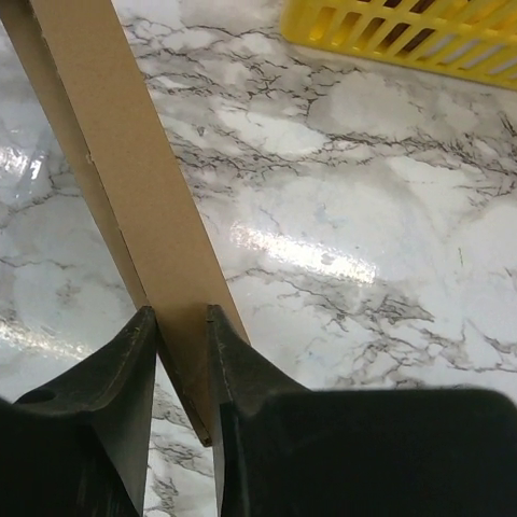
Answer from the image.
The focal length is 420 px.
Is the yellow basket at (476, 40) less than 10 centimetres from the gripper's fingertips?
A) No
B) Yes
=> A) No
